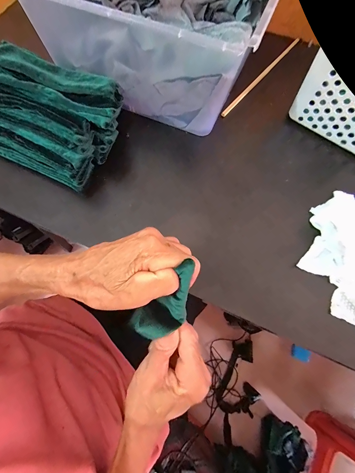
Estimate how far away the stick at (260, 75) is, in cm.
40.1
